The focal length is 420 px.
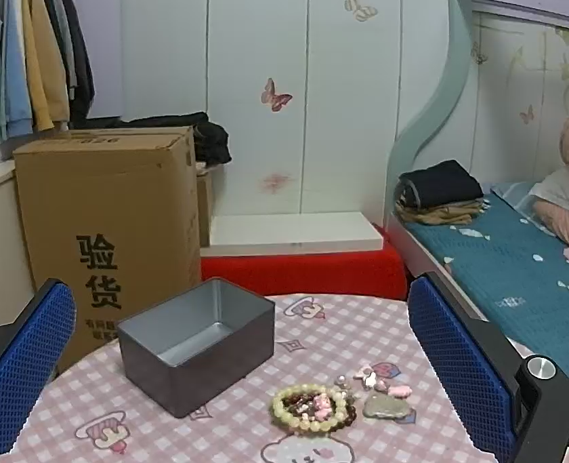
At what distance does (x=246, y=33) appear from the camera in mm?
1497

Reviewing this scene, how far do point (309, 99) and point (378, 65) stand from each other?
1.075 feet

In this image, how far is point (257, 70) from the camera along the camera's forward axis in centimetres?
155.7

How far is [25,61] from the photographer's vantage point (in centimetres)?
95.4

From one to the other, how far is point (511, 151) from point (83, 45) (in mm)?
1932

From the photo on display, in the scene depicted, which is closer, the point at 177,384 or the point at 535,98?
the point at 177,384

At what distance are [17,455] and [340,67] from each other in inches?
64.27

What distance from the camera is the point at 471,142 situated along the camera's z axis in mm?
1755

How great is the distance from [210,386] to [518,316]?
0.913m

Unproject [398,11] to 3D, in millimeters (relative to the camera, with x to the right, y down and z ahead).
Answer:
(497, -882, 1519)

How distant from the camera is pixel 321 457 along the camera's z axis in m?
0.327

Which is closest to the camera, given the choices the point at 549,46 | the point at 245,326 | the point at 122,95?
the point at 245,326

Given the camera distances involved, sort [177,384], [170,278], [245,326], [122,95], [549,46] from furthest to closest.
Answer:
[549,46] → [122,95] → [170,278] → [245,326] → [177,384]

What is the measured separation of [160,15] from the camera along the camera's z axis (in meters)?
1.426

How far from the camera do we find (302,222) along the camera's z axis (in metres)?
1.703

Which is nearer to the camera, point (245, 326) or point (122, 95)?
point (245, 326)

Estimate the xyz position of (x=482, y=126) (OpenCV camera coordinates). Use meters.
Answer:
(0.923, -0.446, 1.735)

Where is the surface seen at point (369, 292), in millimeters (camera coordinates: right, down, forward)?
(320, 233, 1550)

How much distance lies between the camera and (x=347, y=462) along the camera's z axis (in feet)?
1.051

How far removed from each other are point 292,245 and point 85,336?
2.529ft

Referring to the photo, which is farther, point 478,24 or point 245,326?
point 478,24

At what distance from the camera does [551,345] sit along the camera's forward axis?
0.849m

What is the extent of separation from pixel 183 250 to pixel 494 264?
965 mm
